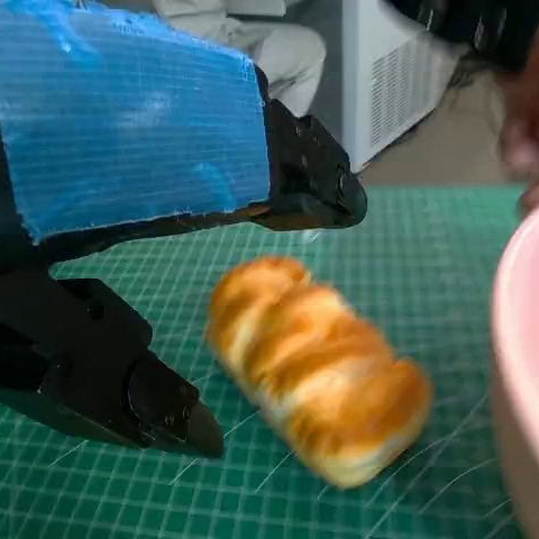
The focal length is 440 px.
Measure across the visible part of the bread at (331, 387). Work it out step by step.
Actual size ≈ 10.3 cm
Edge pixels: (216, 283), (403, 452)
Size in pixels = √((403 − 216)² + (452 − 283)²) = 252 px
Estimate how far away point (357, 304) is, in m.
0.25
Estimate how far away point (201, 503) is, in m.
0.18
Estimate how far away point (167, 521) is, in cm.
17.4
